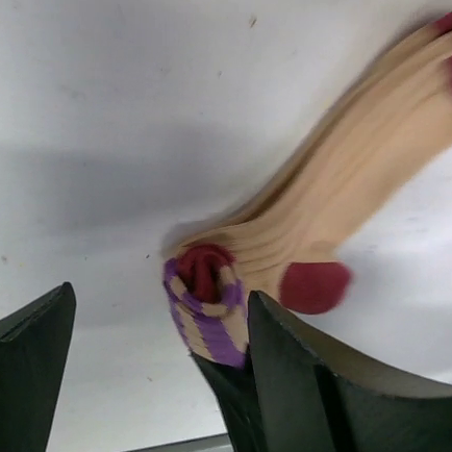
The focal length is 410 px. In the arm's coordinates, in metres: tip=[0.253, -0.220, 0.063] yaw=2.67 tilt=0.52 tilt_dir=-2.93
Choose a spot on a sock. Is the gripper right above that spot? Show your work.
Sock: at (431, 89)
Spot straight below the gripper: (117, 228)
Gap right in the picture ≈ 0.159 m
Gap up in the picture ≈ 0.055 m
Picture right, in the arm's axes = (cos(yaw), sin(yaw)) = (cos(2.67), sin(2.67)) = (-0.891, 0.454)
Picture up, in the arm's axes = (-sin(yaw), cos(yaw)) = (-0.454, -0.891)
Move = gap right × picture right + gap up × picture up = 0.159 × (-0.891, 0.454) + 0.055 × (-0.454, -0.891) = (-0.167, 0.023) m
New position = tip + move = (0.253, -0.220) + (-0.167, 0.023) = (0.086, -0.197) m
Distance to move = √((-0.167)² + 0.023²) = 0.169 m
Lined up (within 0.02 m)? 0.169 ≥ 0.02, so no
